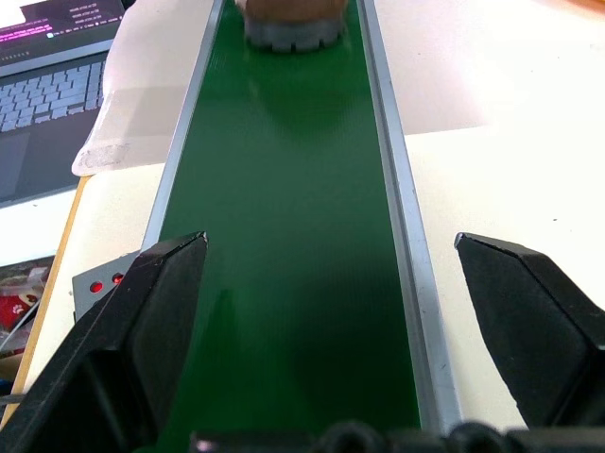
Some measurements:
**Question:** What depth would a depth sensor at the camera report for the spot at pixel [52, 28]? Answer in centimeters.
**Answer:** 41.1cm.

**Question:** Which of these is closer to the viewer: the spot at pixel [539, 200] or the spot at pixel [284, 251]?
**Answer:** The spot at pixel [284, 251].

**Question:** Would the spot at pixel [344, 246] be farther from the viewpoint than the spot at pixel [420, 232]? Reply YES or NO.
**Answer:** NO.

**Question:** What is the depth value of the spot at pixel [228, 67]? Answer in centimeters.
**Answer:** 18.6cm.

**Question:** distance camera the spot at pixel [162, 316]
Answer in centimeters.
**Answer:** 7.0cm.

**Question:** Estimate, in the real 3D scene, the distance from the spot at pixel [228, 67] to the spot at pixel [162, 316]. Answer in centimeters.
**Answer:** 15.2cm.

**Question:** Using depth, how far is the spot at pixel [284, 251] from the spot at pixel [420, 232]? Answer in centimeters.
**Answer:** 5.9cm.

